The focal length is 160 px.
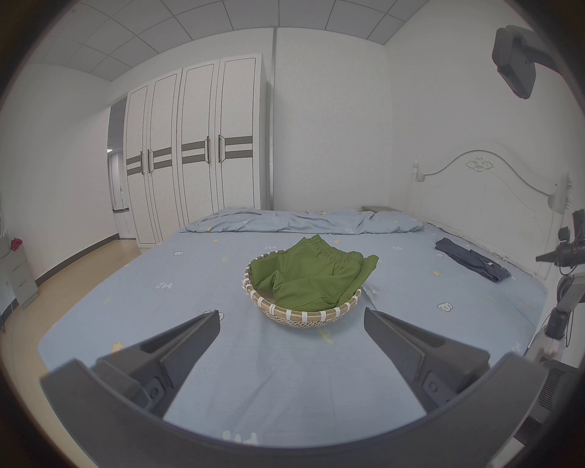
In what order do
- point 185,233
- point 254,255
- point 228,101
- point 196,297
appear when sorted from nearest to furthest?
point 196,297 < point 254,255 < point 185,233 < point 228,101

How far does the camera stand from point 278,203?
1884mm

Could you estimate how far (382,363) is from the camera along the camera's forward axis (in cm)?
20.3

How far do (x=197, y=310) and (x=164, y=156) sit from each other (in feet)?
5.256

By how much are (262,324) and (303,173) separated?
5.695ft

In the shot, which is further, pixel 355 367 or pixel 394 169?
pixel 394 169

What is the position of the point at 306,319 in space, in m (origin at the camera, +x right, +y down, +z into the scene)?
(0.023, 0.138, 0.236)

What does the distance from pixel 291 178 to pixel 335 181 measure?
532mm

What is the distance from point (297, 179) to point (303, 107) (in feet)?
2.889

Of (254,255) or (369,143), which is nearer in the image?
(254,255)

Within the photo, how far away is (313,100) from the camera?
1495mm

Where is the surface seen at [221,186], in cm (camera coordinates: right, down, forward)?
(-62.9, -42.4, 130.0)

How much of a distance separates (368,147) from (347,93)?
727 mm

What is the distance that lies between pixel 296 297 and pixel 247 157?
127.4cm

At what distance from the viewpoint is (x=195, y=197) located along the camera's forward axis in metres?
1.316

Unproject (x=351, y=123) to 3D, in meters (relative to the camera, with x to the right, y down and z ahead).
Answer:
(0.708, -1.335, 1.590)

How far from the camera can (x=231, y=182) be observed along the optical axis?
129.2cm

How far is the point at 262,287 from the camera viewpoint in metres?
0.352

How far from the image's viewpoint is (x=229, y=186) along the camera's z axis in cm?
130.5

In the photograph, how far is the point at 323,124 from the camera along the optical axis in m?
1.593

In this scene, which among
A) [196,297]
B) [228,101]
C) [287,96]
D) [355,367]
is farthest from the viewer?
[287,96]

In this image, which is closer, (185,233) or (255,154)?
(185,233)

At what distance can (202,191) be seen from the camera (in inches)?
51.24
